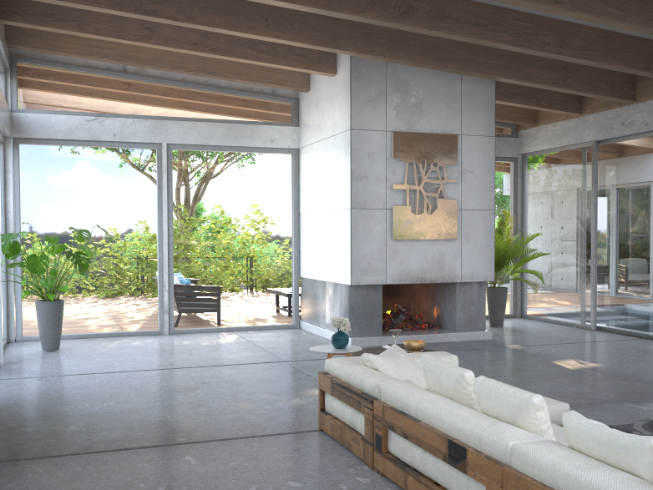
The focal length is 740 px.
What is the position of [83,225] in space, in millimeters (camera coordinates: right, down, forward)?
(-3291, -259, 10108)

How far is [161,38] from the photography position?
8.78m

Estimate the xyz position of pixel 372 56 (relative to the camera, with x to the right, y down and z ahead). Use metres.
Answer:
(0.52, -2.16, 8.53)

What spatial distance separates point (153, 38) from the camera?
875 cm

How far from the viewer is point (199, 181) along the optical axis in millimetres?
10620

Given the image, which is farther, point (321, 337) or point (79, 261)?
point (321, 337)

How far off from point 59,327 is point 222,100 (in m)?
3.94

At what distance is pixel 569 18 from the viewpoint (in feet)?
25.9

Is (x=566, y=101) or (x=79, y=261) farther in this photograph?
(x=566, y=101)

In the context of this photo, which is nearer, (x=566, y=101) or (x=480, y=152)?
(x=480, y=152)

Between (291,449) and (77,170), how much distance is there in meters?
6.61

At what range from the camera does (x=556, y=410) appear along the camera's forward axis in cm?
472

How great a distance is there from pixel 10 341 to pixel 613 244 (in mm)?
8319

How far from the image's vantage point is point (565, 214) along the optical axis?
37.0 feet

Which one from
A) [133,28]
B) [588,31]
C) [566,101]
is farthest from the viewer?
[566,101]

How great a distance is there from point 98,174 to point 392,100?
13.5 feet

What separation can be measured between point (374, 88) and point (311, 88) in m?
1.55

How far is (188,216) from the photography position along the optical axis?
1057cm

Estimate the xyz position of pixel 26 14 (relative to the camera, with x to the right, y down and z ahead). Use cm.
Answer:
(-332, -254, 830)

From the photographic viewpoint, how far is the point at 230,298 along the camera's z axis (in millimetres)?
10779

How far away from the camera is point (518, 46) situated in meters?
7.78

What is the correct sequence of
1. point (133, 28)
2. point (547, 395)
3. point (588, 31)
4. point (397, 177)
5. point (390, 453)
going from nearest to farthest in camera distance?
point (390, 453) → point (547, 395) → point (588, 31) → point (133, 28) → point (397, 177)

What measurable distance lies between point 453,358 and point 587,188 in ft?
21.0
